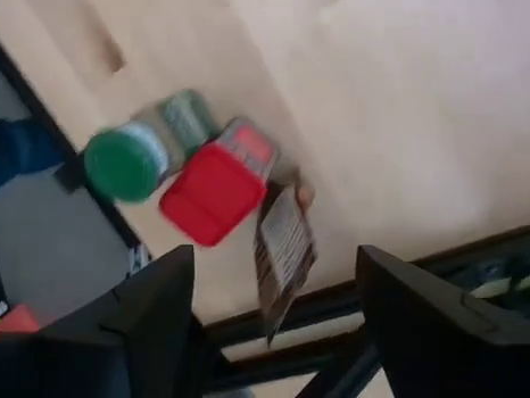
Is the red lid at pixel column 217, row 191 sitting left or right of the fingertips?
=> left
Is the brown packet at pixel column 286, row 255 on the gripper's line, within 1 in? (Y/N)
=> N
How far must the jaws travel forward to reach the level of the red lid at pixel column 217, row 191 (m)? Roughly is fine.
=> 0.11 m
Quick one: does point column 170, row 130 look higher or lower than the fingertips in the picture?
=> higher
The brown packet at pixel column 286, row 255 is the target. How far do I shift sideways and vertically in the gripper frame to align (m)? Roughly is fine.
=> right 0.02 m; down 0.06 m
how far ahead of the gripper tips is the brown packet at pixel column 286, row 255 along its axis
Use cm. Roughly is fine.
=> 10 cm
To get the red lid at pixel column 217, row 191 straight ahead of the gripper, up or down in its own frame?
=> down
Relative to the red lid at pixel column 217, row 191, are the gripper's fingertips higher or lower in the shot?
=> lower
